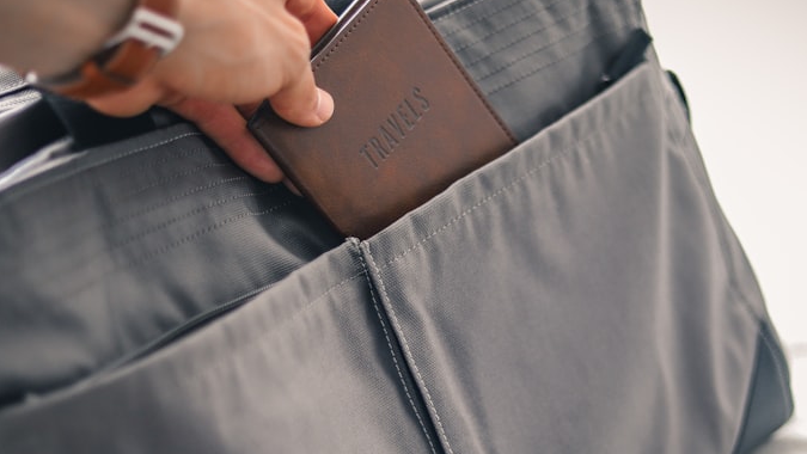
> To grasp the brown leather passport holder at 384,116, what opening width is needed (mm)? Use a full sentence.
The brown leather passport holder at 384,116 is roughly 109 mm across.
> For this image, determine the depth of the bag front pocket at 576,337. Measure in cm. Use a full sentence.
The distance between the lens and the bag front pocket at 576,337 is 61.8 cm.
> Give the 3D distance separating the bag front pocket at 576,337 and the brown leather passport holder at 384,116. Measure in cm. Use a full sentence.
Going straight from the bag front pocket at 576,337 to the brown leather passport holder at 384,116 covers 15.5 cm.
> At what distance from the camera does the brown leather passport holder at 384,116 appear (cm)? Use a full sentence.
The brown leather passport holder at 384,116 is at a depth of 56.2 cm.
